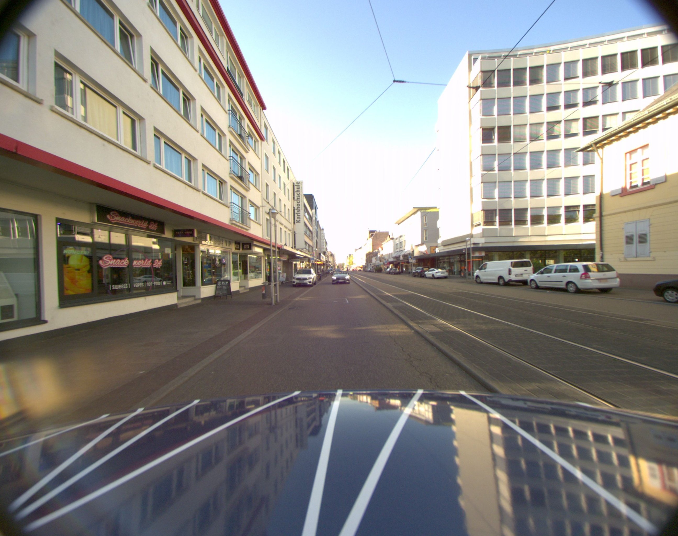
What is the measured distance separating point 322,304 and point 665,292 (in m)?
13.5

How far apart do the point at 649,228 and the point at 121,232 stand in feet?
77.5

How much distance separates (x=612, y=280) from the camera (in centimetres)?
1175

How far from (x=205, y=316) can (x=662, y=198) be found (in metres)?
22.2

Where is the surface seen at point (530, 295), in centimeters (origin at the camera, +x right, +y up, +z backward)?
(1060, -139, -1328)

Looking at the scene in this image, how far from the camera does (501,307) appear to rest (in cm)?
905

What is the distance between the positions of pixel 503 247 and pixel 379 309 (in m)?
23.7

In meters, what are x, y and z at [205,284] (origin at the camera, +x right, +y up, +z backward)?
(-8.01, -0.79, -14.12)

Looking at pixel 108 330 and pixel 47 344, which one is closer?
pixel 47 344

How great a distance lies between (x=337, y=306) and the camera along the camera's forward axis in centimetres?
1037

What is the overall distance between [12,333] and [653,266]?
2435 centimetres

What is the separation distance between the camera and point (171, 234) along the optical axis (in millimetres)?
9308

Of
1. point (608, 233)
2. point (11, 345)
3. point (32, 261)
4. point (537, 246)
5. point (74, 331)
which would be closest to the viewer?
point (11, 345)

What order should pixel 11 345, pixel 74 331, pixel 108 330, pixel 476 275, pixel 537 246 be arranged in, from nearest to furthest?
pixel 11 345 → pixel 74 331 → pixel 108 330 → pixel 476 275 → pixel 537 246

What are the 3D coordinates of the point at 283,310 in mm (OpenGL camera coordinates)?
(-2348, -1660, -9908)

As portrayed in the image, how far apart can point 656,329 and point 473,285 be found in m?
15.9

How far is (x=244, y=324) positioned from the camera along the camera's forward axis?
24.3 ft

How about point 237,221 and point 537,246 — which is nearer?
point 237,221

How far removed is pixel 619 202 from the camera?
45.9 feet

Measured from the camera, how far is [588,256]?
29.9 m

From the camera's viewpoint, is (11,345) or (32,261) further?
(32,261)

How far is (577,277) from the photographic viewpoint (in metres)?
12.3

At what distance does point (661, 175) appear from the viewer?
39.6 feet
